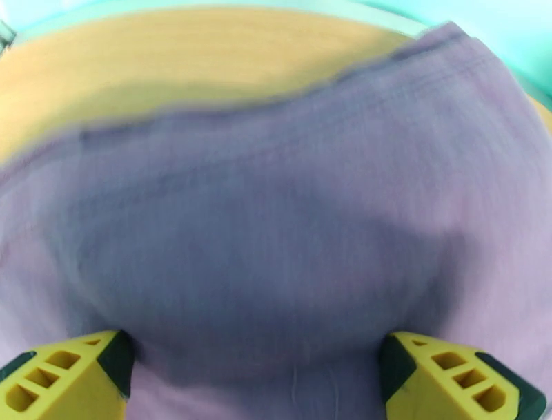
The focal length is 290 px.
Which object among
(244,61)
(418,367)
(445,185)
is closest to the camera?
(418,367)

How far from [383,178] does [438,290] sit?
0.045 metres

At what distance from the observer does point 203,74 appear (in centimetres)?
12.3

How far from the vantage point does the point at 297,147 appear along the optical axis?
0.098m

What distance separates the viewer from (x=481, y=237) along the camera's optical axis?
0.083 metres

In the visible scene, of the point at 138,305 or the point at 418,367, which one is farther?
the point at 138,305

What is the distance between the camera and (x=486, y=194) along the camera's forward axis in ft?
0.280

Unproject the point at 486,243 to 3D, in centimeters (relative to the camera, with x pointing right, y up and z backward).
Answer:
(8.6, -1.2, -8.2)

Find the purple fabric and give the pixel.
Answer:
[276, 208]

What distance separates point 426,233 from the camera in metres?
0.086

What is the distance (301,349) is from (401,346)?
3.4cm

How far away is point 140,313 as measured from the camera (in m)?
0.088

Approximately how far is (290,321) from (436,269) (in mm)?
54

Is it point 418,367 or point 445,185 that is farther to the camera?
point 445,185

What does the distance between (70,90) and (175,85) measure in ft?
0.223

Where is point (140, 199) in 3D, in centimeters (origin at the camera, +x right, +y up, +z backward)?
(-4.3, 0.5, -9.8)

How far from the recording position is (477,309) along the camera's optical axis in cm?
8.1

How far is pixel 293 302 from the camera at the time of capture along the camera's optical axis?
8.7 cm
